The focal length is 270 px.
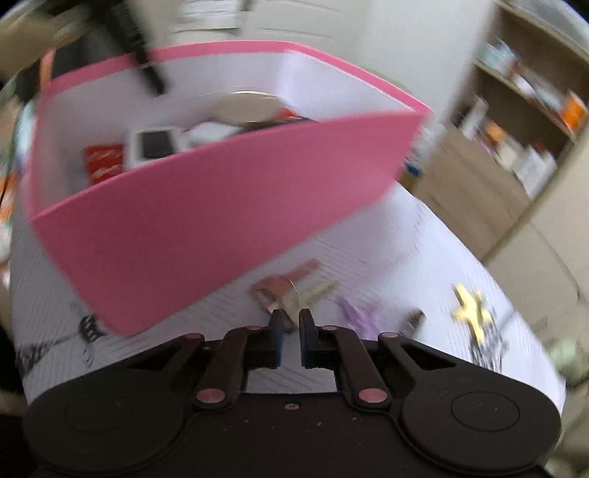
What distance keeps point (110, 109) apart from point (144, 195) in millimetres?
206

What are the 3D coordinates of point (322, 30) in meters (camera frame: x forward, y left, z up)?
(1.124, -0.167, 1.230)

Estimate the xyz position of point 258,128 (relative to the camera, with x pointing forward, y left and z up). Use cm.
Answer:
(25.8, 3.4, 12.8)

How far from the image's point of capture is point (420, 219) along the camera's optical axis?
0.873 ft

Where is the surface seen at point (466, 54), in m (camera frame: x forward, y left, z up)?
(0.846, -0.839, 0.963)

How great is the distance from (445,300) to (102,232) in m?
0.245

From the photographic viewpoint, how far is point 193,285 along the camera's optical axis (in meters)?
0.157

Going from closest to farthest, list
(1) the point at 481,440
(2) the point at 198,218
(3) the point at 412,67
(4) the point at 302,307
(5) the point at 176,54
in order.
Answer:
(1) the point at 481,440 → (2) the point at 198,218 → (4) the point at 302,307 → (5) the point at 176,54 → (3) the point at 412,67

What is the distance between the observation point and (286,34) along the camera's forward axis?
3.483 feet

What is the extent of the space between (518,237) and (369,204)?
2.907 feet

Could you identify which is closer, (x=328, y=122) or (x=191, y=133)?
(x=328, y=122)

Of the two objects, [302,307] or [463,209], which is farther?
[463,209]

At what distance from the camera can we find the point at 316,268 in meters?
0.207

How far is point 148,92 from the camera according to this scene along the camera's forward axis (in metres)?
0.216

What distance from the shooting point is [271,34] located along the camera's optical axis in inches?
40.46

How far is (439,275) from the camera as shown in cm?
22.4

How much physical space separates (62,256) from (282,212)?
4.89 inches

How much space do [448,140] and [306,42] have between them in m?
0.921

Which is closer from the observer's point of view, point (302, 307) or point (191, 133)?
point (302, 307)

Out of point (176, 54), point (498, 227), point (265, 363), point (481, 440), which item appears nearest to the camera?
point (481, 440)

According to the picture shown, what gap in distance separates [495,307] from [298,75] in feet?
1.138

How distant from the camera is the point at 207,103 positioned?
10.85 inches

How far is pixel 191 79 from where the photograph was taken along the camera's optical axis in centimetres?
23.9
